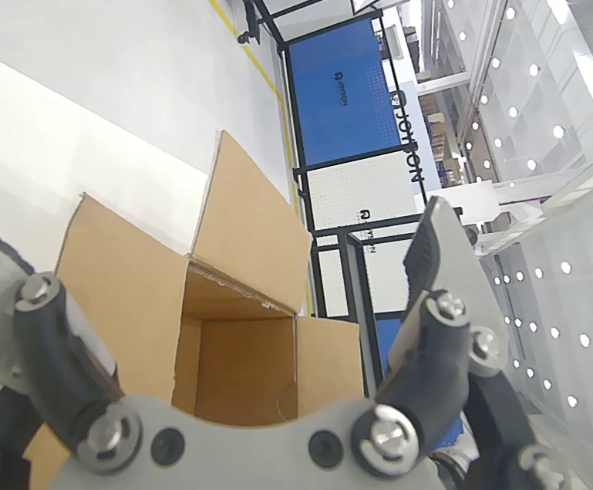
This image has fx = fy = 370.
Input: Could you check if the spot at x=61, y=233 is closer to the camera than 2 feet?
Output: yes
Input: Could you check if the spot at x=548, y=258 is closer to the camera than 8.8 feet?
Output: no
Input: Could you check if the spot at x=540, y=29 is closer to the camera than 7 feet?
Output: no
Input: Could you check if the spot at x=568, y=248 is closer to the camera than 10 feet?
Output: no
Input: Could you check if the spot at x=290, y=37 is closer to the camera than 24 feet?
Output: yes
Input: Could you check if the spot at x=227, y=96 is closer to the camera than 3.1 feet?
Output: no
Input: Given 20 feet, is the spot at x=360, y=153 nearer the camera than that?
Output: yes
